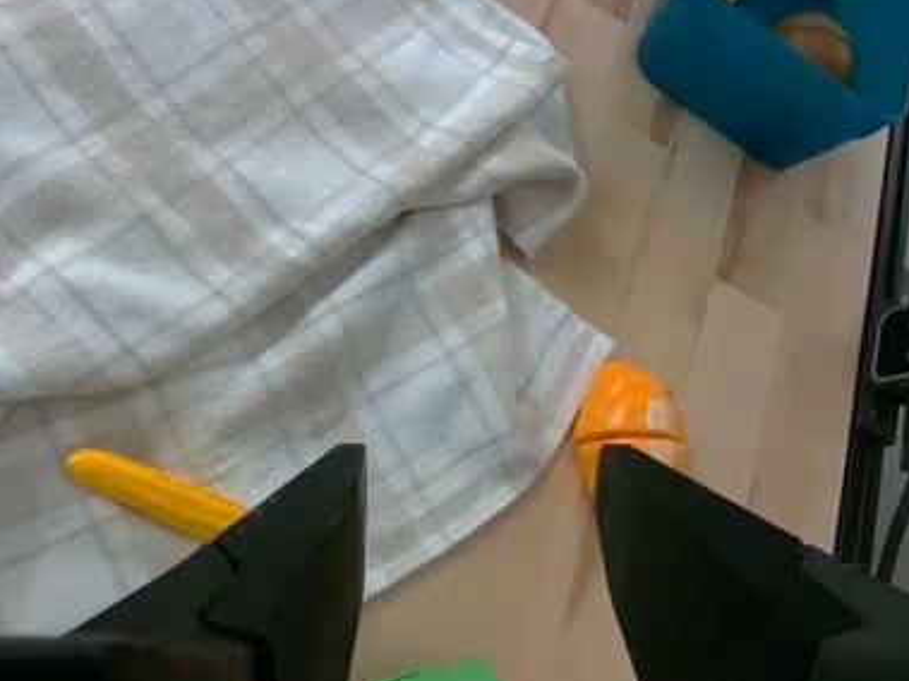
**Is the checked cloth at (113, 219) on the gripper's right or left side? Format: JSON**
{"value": "left"}

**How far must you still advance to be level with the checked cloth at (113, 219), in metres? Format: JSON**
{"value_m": 0.173}

